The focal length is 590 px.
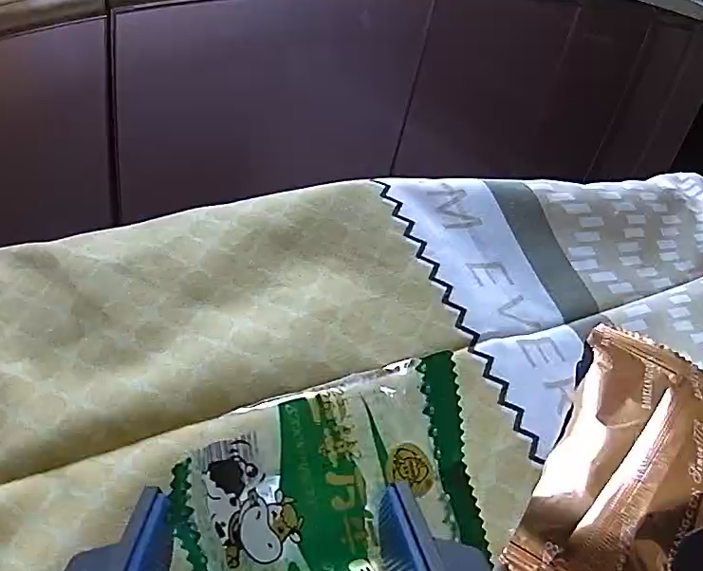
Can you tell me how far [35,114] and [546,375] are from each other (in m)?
0.359

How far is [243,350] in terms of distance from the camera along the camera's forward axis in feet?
0.530

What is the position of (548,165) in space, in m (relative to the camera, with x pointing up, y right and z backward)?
(0.217, 0.353, -0.987)

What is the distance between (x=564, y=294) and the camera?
8.75 inches

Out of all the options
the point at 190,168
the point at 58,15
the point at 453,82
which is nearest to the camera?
the point at 58,15

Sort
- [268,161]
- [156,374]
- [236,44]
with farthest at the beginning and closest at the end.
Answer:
[268,161] → [236,44] → [156,374]

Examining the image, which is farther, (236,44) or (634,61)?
(634,61)

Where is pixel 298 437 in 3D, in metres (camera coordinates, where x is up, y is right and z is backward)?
(-0.032, -0.011, -0.119)

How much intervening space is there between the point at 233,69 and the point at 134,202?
138 mm

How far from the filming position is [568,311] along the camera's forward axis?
217mm

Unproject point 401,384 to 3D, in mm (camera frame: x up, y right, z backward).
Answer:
(-24, 12, -141)

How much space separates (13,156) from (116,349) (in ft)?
0.953

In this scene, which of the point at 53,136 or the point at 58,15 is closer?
the point at 58,15

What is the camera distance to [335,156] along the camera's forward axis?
59.6cm

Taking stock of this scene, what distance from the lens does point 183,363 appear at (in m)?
0.154

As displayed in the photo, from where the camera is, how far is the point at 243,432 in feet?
0.380

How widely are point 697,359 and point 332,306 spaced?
16.1 centimetres

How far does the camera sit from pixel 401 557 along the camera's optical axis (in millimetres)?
96

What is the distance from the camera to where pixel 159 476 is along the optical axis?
0.129 m

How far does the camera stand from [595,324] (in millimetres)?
216

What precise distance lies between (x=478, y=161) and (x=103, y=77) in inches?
21.97

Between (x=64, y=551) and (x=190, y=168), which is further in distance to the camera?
(x=190, y=168)

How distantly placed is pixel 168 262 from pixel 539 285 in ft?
0.453
